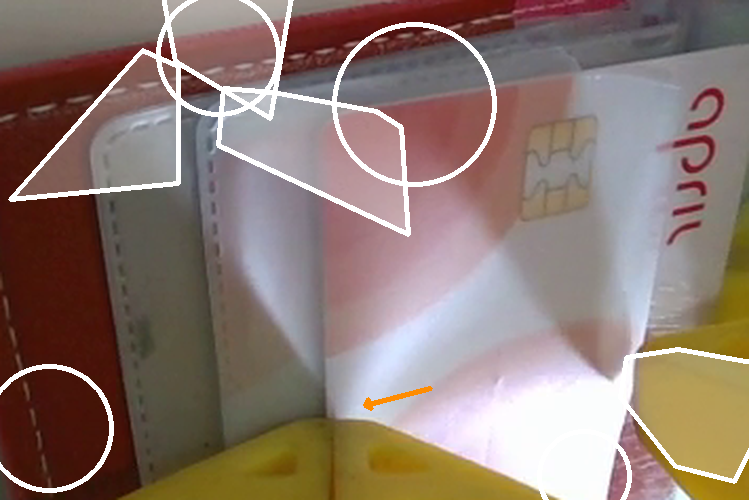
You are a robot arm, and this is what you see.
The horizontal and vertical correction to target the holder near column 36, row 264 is 0.03 m to the left and 0.03 m up.
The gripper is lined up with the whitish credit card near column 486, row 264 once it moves 0.02 m to the right and 0.02 m up.
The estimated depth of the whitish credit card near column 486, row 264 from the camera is 0.09 m.
